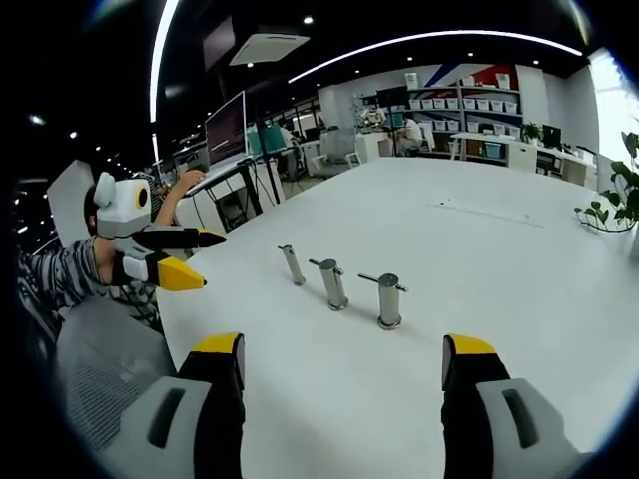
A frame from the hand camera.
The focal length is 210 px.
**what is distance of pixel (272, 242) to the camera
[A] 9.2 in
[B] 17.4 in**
B

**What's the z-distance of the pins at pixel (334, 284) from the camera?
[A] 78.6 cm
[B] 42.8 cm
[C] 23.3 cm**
C

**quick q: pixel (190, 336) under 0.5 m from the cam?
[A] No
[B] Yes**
B

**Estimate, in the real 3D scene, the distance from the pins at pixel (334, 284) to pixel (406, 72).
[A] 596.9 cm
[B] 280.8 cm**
A

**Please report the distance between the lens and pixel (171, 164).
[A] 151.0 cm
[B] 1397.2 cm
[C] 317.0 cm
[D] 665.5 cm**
C

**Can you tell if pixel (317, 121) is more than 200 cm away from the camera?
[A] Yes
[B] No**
A

